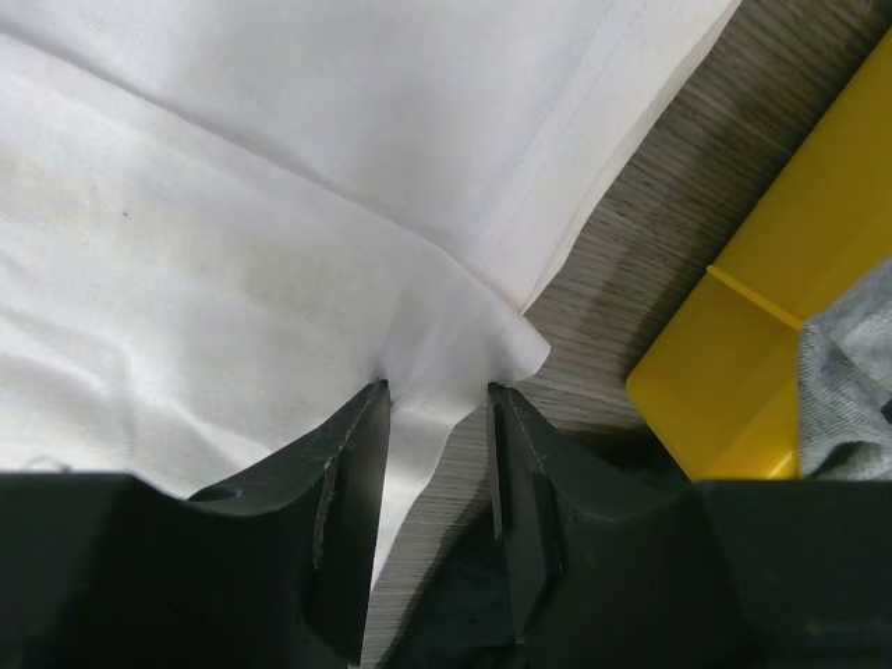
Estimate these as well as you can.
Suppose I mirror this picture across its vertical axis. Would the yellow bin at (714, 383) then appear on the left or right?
left
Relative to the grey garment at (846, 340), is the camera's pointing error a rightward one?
no
